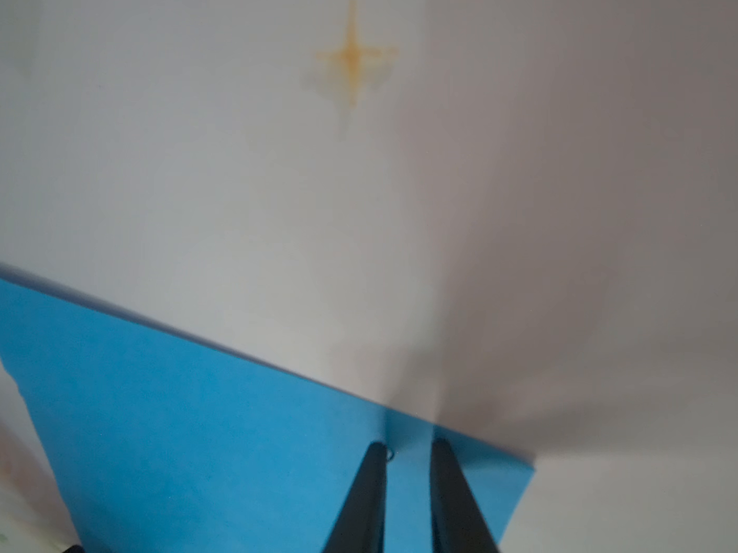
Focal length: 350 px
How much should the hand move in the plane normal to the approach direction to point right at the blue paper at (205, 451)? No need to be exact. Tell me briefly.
You'd move 78 millimeters to the left and 34 millimeters down.
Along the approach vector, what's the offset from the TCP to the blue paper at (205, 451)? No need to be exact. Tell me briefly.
24 millimeters along the approach axis.
